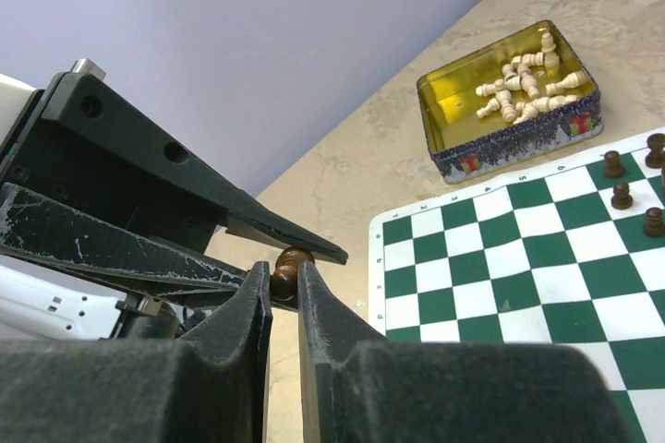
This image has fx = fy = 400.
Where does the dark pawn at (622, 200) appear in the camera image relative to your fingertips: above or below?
above

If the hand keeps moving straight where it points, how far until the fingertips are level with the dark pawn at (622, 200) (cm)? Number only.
16.0

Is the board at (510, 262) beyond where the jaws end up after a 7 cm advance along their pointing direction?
yes

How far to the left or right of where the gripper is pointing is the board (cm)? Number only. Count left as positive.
-21.9

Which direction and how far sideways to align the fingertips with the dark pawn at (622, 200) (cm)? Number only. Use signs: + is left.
-30.1

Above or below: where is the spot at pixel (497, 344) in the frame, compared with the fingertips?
below

